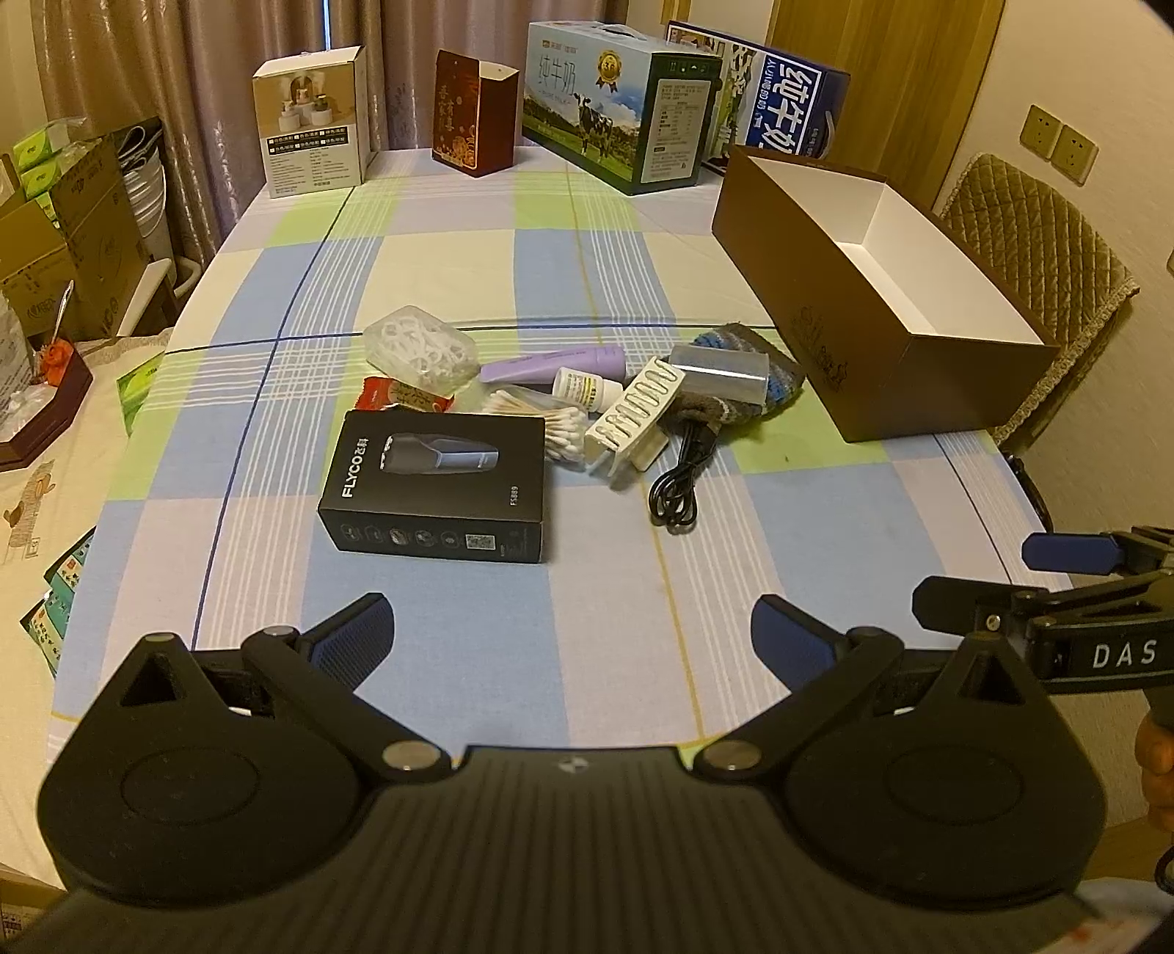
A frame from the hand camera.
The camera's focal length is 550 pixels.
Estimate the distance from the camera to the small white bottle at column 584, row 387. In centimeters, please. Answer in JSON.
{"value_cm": 38.2}
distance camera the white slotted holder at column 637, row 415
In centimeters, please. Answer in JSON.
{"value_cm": 34.7}
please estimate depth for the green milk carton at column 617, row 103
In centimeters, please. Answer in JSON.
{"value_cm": 56.7}
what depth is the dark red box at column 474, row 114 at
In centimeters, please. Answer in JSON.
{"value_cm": 56.9}
